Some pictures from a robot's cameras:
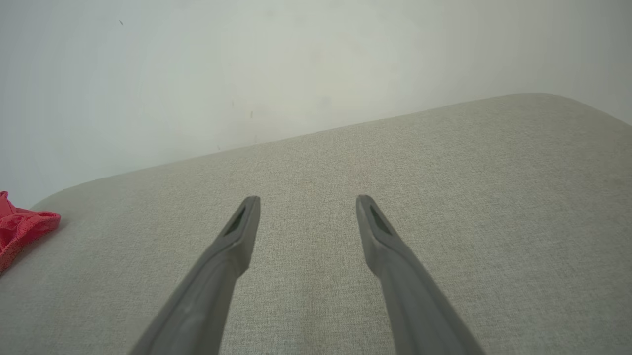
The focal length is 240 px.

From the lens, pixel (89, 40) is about 47.5 cm away.
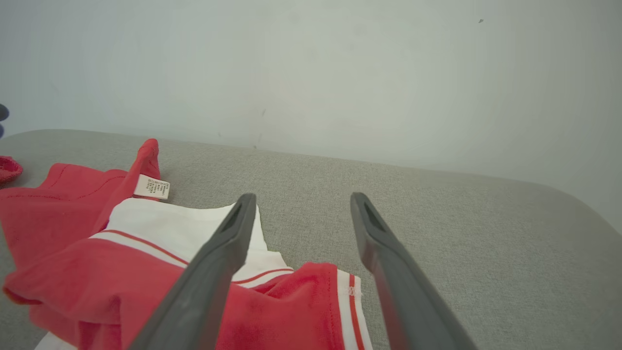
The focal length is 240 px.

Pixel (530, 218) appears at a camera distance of 28.3 cm.
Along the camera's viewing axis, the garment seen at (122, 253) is 15.1 cm out.
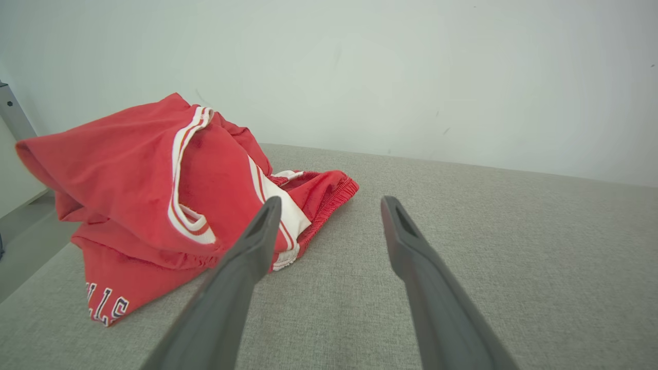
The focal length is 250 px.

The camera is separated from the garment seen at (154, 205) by 16.5 cm.
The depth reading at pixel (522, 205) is 29.7 cm.
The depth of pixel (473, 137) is 56.3 cm.
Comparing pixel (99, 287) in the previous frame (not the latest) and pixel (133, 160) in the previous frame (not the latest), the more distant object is pixel (133, 160) in the previous frame (not the latest).
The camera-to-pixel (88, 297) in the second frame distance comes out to 12.3 cm.
